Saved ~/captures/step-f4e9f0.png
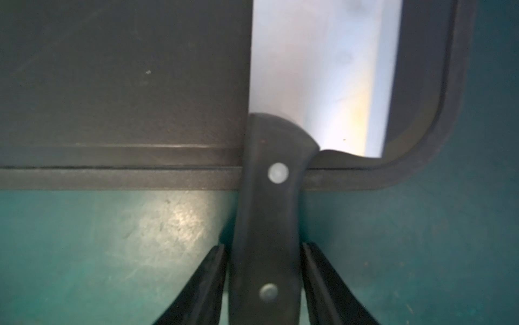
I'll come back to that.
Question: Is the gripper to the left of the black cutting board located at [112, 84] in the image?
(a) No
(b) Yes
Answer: (a)

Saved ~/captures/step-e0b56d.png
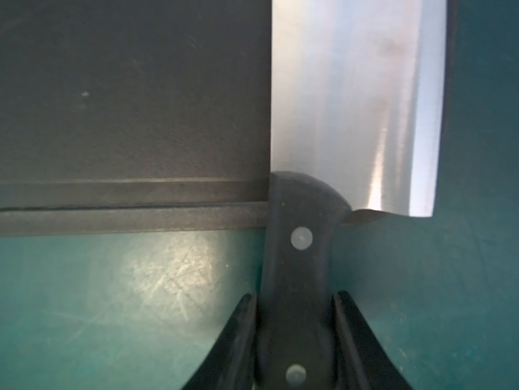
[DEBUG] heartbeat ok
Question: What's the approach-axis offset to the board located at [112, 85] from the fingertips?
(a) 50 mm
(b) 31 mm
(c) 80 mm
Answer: (b)

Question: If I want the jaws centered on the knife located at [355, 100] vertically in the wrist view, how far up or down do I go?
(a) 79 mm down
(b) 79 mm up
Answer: (b)

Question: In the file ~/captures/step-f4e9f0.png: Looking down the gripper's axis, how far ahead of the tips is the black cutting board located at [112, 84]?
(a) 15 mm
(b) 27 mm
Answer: (b)

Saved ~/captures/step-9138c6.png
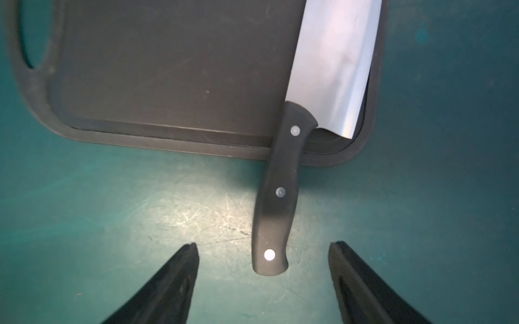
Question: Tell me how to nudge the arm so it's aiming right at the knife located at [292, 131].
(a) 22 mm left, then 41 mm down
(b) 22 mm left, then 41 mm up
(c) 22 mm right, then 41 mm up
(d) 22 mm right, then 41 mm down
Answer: (c)

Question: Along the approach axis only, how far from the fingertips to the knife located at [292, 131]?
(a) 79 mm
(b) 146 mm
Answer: (a)

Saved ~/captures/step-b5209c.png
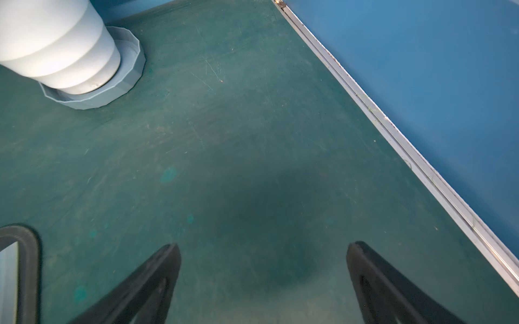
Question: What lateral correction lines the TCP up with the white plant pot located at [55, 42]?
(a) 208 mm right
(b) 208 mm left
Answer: (b)

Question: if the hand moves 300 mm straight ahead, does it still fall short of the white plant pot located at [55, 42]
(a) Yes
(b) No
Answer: (b)

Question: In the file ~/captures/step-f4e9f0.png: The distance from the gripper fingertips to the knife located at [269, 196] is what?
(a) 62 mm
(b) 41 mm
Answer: (b)

